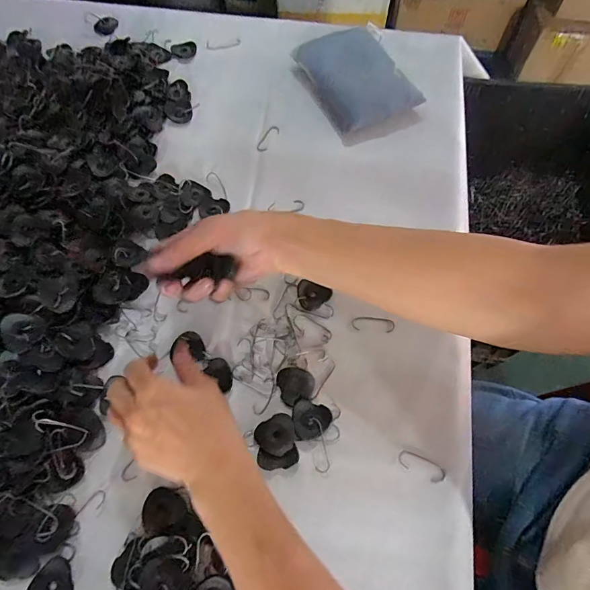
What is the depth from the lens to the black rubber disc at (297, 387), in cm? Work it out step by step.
Opposite edges: (291, 366), (291, 407)
Real size across the view ≈ 4.0 cm
Apparent size = 407 − 366 = 41 px
Focal length ≈ 400 px
Depth = focal length × real size ÷ apparent size = 400 × 4.0 ÷ 41 = 39.0 cm
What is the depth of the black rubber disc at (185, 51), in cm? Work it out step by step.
Opposite edges: (169, 49), (197, 49)
Real size across the view ≈ 4.0 cm
Apparent size = 197 − 169 = 28 px
Depth = focal length × real size ÷ apparent size = 400 × 4.0 ÷ 28 = 57.1 cm
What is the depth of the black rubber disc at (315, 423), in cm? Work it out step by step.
Opposite edges: (307, 400), (307, 441)
Real size across the view ≈ 3.8 cm
Apparent size = 441 − 400 = 41 px
Depth = focal length × real size ÷ apparent size = 400 × 3.8 ÷ 41 = 37.1 cm
